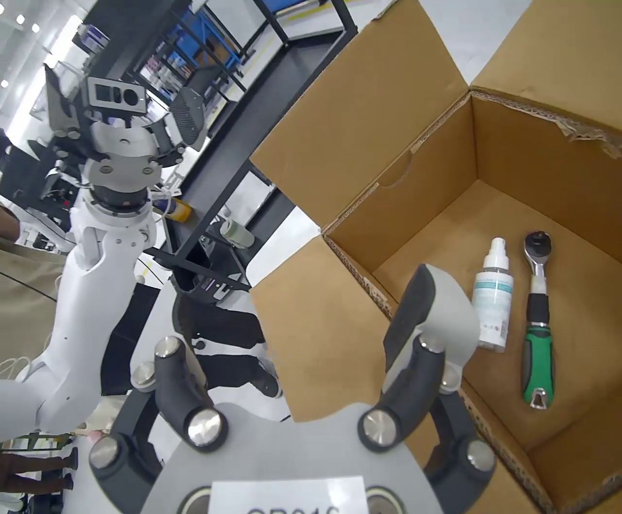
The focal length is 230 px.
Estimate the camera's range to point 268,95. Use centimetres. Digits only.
72.6
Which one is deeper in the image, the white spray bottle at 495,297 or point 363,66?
white spray bottle at 495,297
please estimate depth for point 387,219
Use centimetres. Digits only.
33.2
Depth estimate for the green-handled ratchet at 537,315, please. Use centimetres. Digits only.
25.0
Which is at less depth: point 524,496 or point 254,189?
point 524,496
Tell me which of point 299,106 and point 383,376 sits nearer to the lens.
point 383,376
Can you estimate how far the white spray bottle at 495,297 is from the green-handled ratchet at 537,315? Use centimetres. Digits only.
4.6
